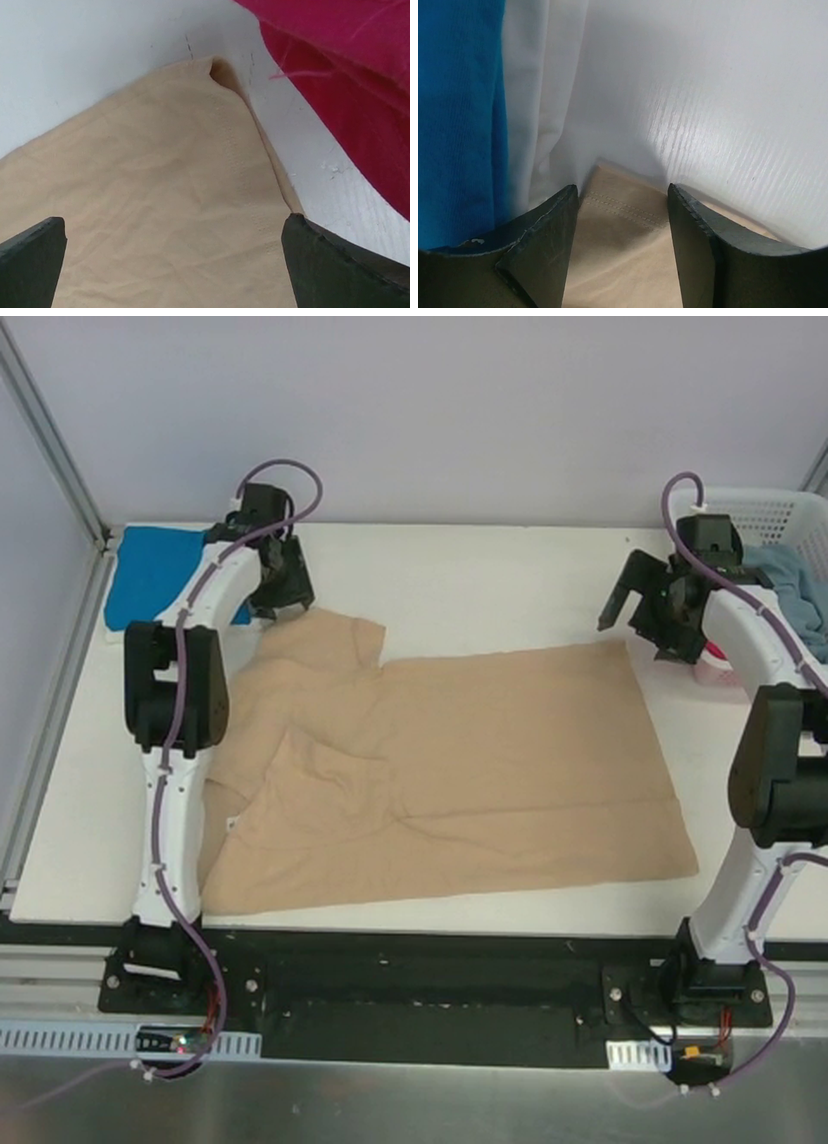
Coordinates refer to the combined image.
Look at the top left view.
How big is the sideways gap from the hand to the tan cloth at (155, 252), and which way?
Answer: 1.2 centimeters left
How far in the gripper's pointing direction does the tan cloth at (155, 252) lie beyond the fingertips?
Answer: 4.5 centimeters
